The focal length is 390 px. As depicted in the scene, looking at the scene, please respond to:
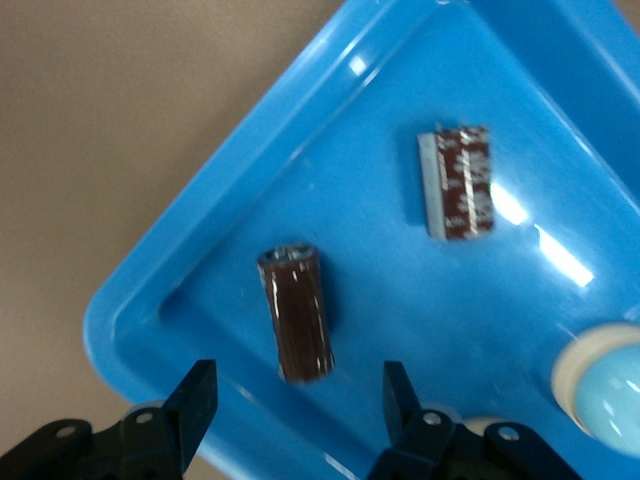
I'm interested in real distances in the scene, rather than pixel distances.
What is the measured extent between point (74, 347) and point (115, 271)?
0.270 feet

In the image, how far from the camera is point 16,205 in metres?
0.193

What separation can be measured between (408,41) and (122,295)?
0.167m

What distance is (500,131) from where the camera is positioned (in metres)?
0.180

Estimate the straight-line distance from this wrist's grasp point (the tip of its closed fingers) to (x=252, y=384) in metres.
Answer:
0.060

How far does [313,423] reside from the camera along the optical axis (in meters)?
0.222

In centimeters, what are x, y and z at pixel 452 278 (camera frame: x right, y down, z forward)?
(6.6, 1.8, 19.9)

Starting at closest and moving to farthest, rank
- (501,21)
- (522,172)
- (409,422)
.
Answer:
(409,422) < (501,21) < (522,172)

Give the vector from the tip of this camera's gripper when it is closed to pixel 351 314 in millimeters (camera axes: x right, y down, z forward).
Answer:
(25, -25, 40)

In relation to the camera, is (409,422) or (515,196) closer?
(409,422)

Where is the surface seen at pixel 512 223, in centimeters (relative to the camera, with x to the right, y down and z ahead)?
(9.4, -1.0, 19.1)

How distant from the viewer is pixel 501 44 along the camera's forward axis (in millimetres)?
169

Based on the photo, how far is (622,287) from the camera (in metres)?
0.199

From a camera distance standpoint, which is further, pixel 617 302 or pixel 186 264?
pixel 617 302

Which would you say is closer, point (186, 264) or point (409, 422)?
point (409, 422)

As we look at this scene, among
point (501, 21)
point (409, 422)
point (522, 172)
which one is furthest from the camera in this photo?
point (522, 172)

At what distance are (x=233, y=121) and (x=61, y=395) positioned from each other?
7.34 inches

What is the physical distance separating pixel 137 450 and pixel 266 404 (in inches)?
5.25

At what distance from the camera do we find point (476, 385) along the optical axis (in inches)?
8.47

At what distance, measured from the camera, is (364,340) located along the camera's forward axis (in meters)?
0.209

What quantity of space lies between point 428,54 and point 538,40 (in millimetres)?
44

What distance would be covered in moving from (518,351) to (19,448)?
0.703ft

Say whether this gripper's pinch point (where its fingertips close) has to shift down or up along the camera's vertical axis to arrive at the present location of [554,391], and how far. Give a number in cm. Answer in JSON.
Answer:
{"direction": "down", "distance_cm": 2.0}

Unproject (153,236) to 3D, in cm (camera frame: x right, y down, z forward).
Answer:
(-7.1, -0.3, 16.2)

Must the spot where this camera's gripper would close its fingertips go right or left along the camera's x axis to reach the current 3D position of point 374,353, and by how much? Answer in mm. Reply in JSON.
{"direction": "right", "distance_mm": 38}

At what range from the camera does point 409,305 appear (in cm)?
20.3

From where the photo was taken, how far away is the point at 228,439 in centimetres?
19.9
